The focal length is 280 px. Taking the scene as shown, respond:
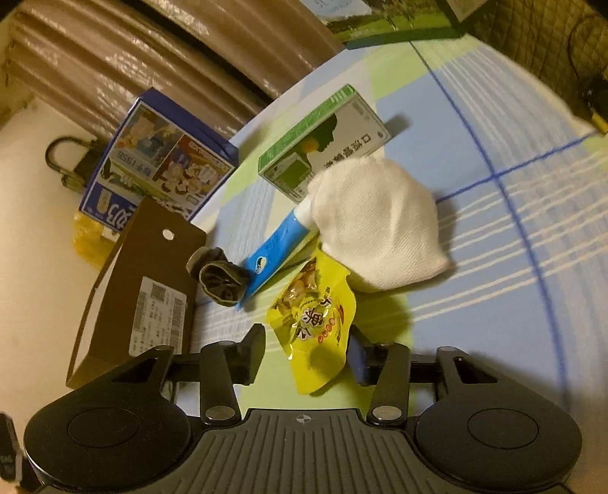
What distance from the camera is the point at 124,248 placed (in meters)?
0.30

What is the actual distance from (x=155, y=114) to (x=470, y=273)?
47.4 cm

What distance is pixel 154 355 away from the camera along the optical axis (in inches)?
3.15

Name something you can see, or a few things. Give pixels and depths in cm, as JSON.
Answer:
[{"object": "yellow snack pouch", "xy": [315, 323], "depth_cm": 17.3}, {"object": "green box", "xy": [323, 140], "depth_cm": 22.6}, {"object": "brown box", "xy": [140, 284], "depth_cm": 29.6}, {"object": "blue tube", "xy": [277, 250], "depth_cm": 24.5}, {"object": "blue picture box", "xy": [156, 163], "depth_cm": 43.3}, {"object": "white cloth", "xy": [376, 224], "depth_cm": 15.2}]

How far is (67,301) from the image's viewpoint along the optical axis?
1.30 metres

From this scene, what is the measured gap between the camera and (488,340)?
111 mm

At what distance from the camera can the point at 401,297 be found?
0.16 m

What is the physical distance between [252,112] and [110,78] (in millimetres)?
976

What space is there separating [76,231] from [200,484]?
192.8 centimetres

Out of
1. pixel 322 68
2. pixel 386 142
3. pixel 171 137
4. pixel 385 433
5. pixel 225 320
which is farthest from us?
pixel 322 68

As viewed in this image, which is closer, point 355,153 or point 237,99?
point 355,153

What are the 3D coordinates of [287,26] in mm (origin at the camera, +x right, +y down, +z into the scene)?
(-76, -1121, 1007)

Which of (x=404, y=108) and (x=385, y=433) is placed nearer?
(x=385, y=433)

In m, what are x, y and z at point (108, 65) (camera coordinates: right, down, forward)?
(-1.163, -1.171, 1.078)

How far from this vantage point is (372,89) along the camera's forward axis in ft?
0.96

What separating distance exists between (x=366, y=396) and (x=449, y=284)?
76 mm

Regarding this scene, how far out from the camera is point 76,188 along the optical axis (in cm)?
144.7

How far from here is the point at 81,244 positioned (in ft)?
4.38
